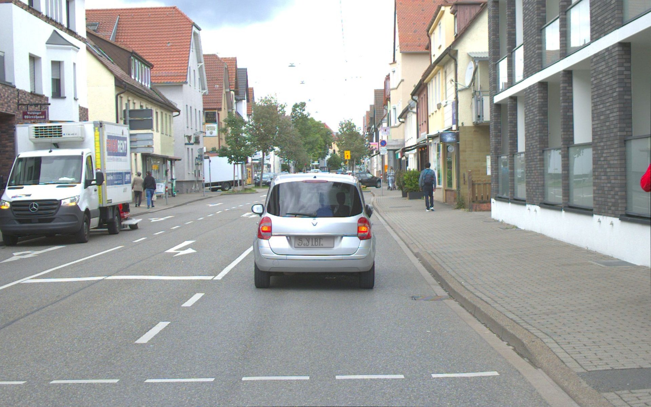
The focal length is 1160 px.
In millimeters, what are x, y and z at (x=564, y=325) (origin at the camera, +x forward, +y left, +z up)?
(10781, -2236, -1160)

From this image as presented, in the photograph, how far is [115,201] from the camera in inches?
1153

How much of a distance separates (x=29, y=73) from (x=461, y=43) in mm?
18284

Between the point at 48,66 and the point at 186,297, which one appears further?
the point at 48,66

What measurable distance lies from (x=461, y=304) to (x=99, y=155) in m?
16.6

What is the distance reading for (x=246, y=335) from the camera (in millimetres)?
11124

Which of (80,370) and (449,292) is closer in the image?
(80,370)

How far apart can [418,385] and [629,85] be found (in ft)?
35.3

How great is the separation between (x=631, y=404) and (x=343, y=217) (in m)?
8.07

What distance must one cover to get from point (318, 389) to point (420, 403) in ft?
2.56

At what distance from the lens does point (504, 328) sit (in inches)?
434

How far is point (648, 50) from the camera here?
18.6 metres

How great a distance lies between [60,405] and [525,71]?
2362 cm

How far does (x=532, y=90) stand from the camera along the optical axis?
90.6 ft

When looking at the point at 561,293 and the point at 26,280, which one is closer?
the point at 561,293

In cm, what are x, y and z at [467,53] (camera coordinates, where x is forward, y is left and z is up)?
(4187, -518, 522)

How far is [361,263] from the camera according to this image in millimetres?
14909

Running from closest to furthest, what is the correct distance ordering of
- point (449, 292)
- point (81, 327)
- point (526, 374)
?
point (526, 374) < point (81, 327) < point (449, 292)

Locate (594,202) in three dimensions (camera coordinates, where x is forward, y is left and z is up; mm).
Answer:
(20988, -4900, -57)

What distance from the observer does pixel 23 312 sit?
518 inches

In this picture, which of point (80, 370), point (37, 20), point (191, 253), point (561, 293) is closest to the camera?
point (80, 370)

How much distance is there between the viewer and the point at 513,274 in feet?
54.1

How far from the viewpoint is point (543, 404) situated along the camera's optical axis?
7528mm
